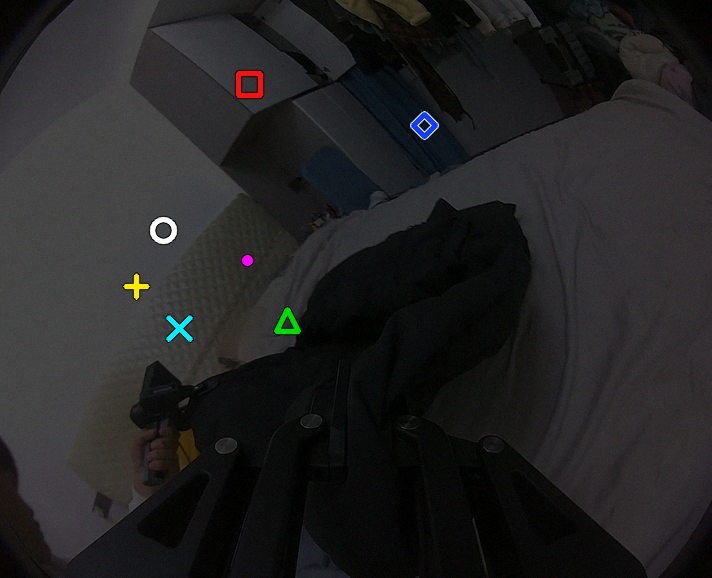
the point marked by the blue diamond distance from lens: 1807 mm
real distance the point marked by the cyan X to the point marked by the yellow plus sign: 331 mm
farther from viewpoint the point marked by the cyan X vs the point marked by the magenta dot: the point marked by the magenta dot
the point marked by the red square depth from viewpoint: 1061 mm
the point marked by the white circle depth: 1155 mm
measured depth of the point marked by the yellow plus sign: 1020 mm
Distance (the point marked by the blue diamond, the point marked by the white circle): 1970 mm
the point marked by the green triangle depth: 940 mm
